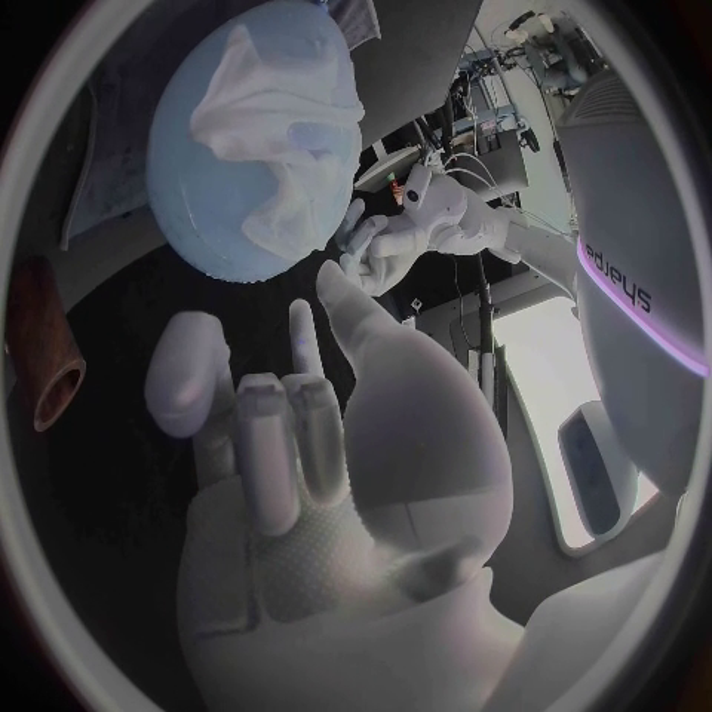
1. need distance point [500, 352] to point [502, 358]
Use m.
0.02m
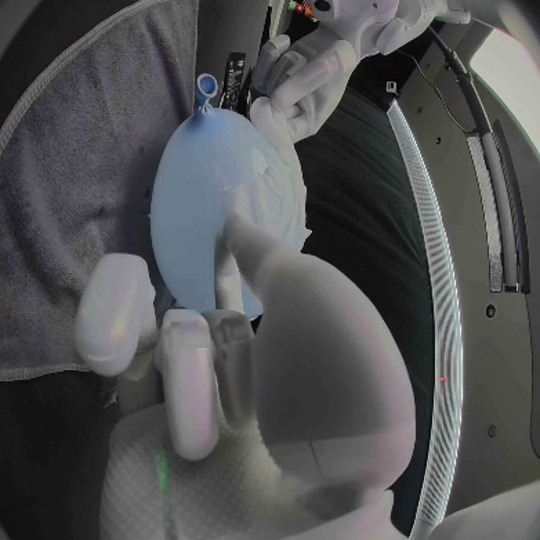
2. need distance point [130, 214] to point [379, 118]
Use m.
2.55m
